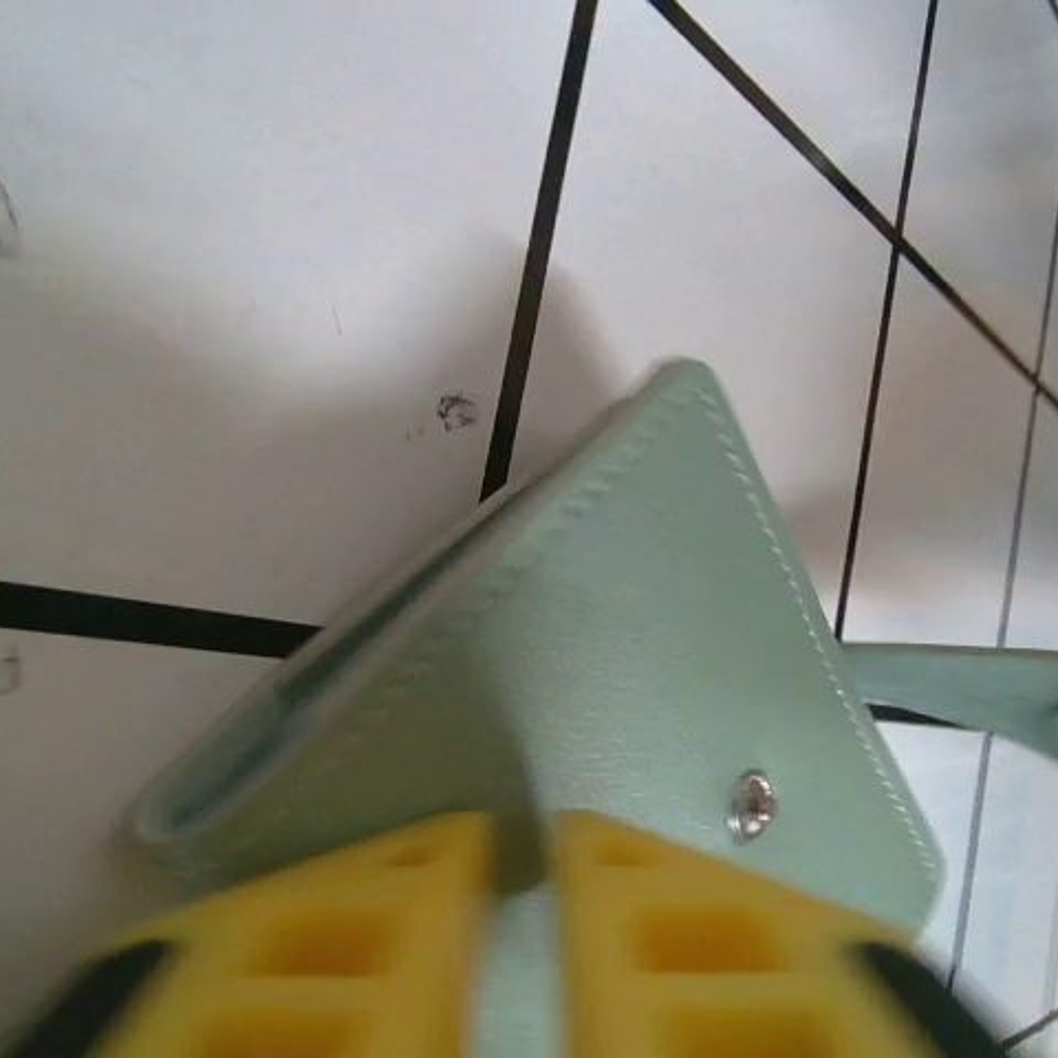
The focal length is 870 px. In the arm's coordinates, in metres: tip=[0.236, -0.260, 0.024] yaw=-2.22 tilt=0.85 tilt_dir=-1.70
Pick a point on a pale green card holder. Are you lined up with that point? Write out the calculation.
Pale green card holder: pixel (613, 640)
Going straight down, the gripper lands at: (511, 851)
Error right in the image: about 0.009 m
Error up in the image: about 0.022 m
Image right, in the arm's axes = (cos(yaw), sin(yaw)) = (cos(-2.22), sin(-2.22)) = (-0.605, -0.797)
Image up, in the arm's axes = (-sin(yaw), cos(yaw)) = (0.797, -0.605)
Move = error right * image right + error up * image up = 0.009 * (-0.605, -0.797) + 0.022 * (0.797, -0.605) = (0.012, -0.020) m
Target = tip + move = (0.236, -0.260) + (0.012, -0.020) = (0.248, -0.280) m
Length of the move = sqrt(0.012^2 + (-0.020)^2) = 0.023 m
Lined up (within 0.02 m)? 0.023 >= 0.02, so no
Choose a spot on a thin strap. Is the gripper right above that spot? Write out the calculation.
Thin strap: pixel (977, 682)
Going straight down, the gripper lands at: (511, 851)
Error right in the image: about 0.082 m
Error up in the image: about 0.007 m
Image right, in the arm's axes = (cos(yaw), sin(yaw)) = (cos(-2.22), sin(-2.22)) = (-0.605, -0.797)
Image up, in the arm's axes = (-sin(yaw), cos(yaw)) = (0.797, -0.605)
Move = error right * image right + error up * image up = 0.082 * (-0.605, -0.797) + 0.007 * (0.797, -0.605) = (-0.044, -0.070) m
Target = tip + move = (0.236, -0.260) + (-0.044, -0.070) = (0.192, -0.330) m
Length of the move = sqrt((-0.044)^2 + (-0.070)^2) = 0.083 m
Lined up (within 0.02 m)? 0.083 >= 0.02, so no
